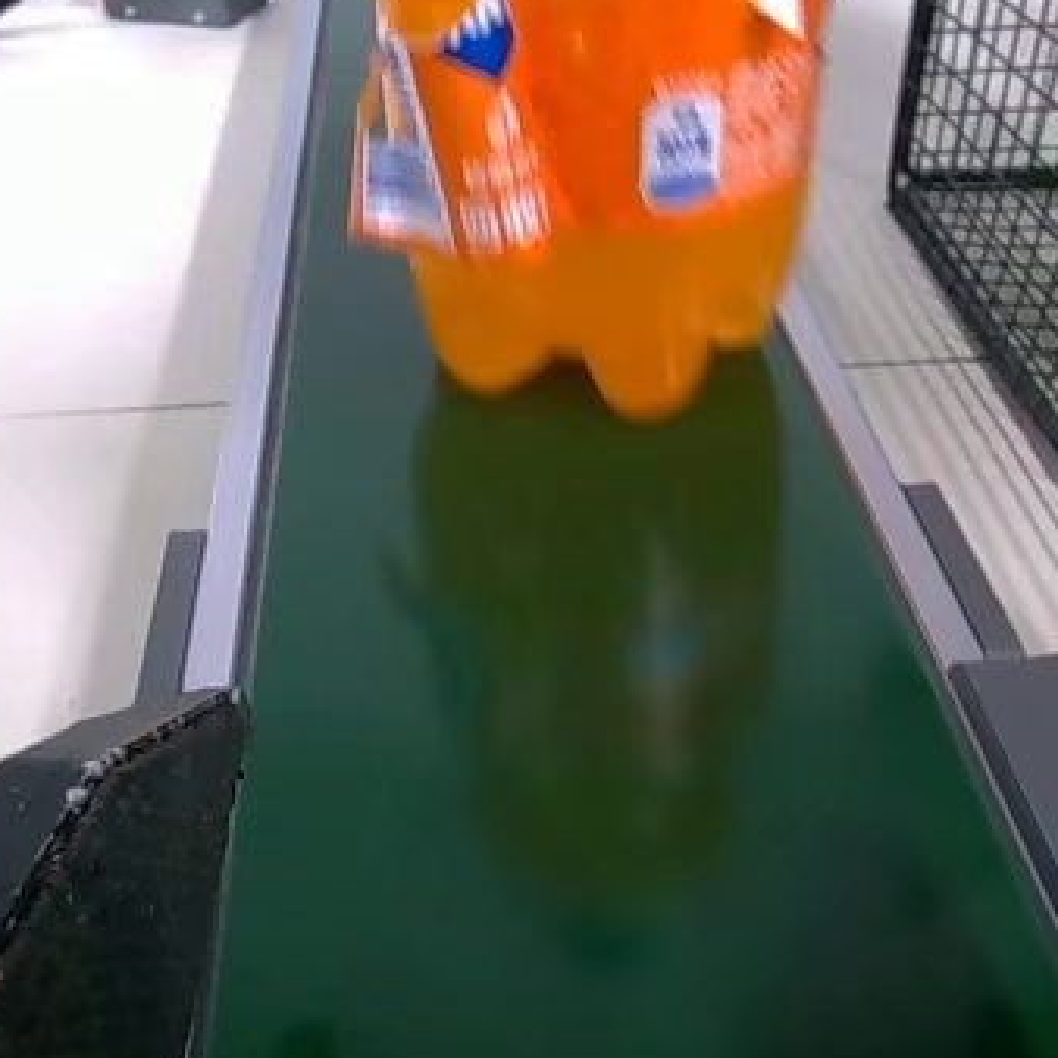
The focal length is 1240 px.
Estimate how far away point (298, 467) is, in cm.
19.7
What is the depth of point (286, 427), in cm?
20.6
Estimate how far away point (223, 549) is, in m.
0.184
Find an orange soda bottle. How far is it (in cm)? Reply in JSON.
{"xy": [590, 111], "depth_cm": 16.3}
